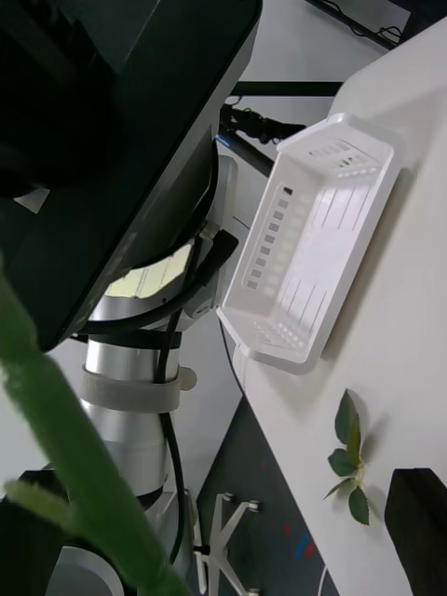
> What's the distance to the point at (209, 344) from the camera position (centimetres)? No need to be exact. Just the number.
246
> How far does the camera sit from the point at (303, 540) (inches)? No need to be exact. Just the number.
62
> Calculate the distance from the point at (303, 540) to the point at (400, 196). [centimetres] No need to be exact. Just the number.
161
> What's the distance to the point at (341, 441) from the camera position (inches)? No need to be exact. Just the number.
18
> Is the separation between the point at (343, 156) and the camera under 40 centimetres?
No.
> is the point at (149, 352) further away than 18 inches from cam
No.
